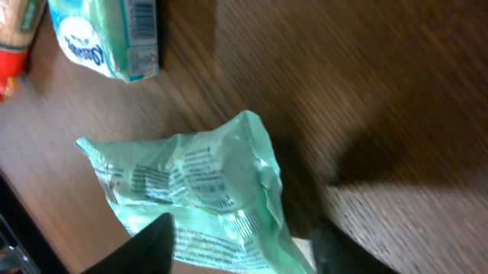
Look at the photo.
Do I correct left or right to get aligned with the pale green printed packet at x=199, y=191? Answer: Left
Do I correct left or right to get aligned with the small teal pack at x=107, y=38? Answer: Left
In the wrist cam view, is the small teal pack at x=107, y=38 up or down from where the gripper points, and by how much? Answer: Up: 6.5 centimeters
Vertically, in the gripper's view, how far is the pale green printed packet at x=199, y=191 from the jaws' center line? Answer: Up: 1.6 centimeters
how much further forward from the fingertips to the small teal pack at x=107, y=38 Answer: About 4.4 centimeters
